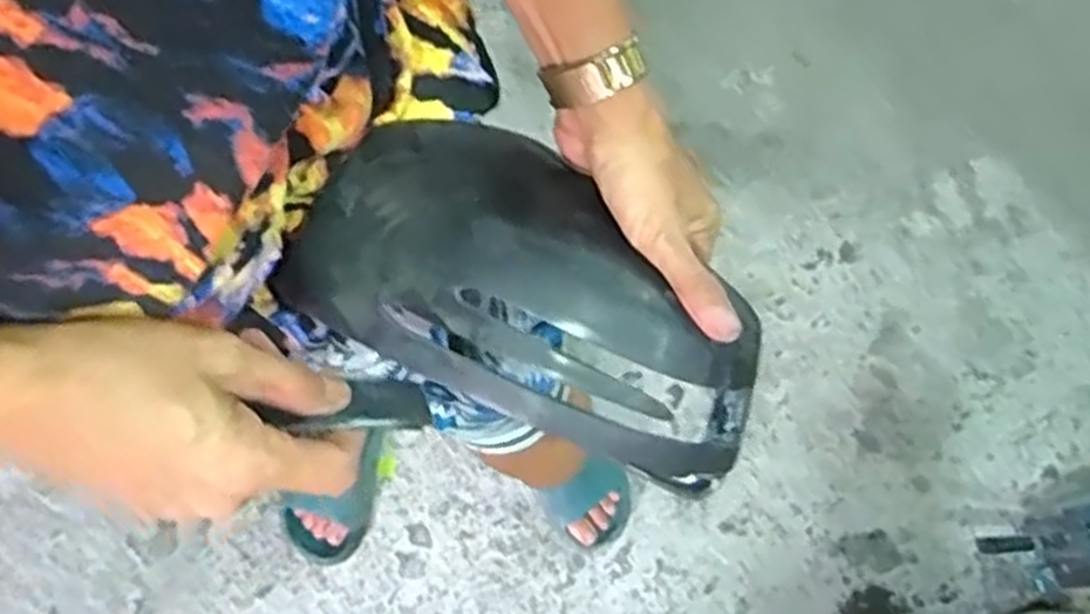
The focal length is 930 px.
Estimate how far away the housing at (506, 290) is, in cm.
48.3
